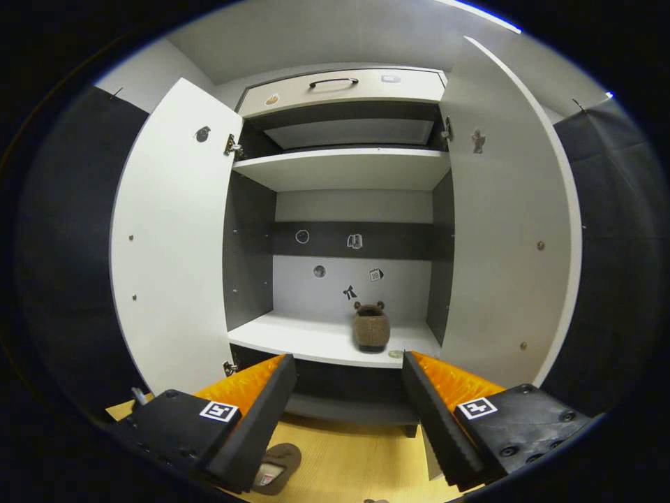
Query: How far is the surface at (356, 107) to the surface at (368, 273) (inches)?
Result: About 20.5 inches.
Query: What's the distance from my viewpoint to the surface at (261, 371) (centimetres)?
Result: Depth: 11.5 centimetres.
